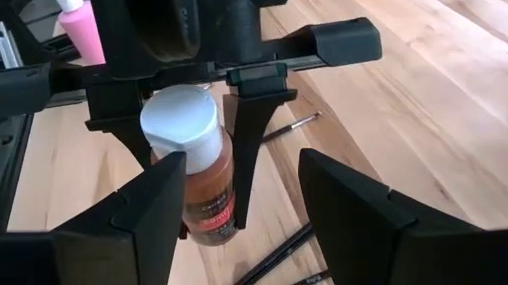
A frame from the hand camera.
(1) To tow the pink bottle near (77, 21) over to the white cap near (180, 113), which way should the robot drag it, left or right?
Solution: right
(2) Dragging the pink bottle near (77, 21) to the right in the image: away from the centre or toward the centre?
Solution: toward the centre
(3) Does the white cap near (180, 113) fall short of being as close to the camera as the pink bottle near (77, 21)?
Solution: no
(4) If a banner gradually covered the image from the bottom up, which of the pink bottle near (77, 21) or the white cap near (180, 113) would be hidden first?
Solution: the white cap
